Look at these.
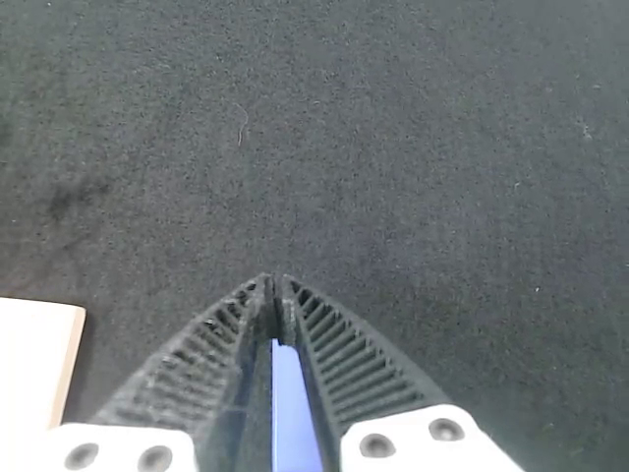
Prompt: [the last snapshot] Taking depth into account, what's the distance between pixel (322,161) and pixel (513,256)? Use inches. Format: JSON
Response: {"result_in": 3.6}

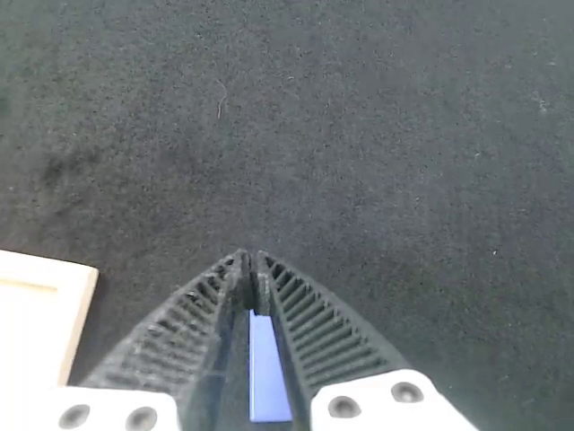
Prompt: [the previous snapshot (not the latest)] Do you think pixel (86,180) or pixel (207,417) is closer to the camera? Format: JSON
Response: {"result": "pixel (207,417)"}

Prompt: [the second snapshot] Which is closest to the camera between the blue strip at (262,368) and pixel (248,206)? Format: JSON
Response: {"result": "blue strip at (262,368)"}

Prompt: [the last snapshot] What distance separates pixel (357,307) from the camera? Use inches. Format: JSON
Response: {"result_in": 6.8}

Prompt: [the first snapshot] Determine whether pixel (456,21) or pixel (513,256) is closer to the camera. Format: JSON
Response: {"result": "pixel (513,256)"}

